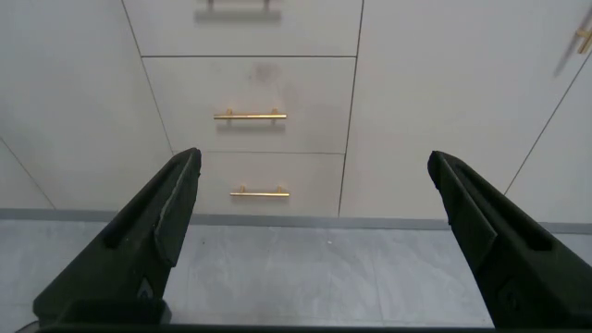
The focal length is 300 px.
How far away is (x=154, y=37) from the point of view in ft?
1.781

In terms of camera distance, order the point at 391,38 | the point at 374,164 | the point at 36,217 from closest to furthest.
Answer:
the point at 391,38, the point at 374,164, the point at 36,217

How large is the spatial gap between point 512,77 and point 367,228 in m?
0.516

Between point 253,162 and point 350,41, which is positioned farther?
point 253,162

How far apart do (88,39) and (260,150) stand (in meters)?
0.387

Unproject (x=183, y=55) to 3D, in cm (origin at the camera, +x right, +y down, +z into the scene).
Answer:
(-20.7, -20.6, 56.2)

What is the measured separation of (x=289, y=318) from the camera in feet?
2.425

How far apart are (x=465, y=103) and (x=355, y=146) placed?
24.0 centimetres

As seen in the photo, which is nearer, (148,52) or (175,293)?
(148,52)

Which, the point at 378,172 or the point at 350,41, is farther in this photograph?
the point at 378,172

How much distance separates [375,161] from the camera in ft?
2.366

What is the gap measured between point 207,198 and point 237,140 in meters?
0.224

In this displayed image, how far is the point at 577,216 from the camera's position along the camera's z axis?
0.863 meters

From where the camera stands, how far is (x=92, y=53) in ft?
1.865

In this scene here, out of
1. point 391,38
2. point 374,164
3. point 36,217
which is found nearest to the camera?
point 391,38

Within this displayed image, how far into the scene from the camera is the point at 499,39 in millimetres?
535

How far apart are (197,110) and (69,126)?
12.22 inches

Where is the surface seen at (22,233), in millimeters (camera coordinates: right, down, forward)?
(-881, 220, 977)

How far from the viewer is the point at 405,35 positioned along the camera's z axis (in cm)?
53.4

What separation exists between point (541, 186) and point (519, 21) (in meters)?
0.469

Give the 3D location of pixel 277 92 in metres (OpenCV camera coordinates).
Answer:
(-0.036, -0.146, 0.608)

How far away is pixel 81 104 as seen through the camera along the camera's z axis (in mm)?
643

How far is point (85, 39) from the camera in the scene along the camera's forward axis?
0.550 meters
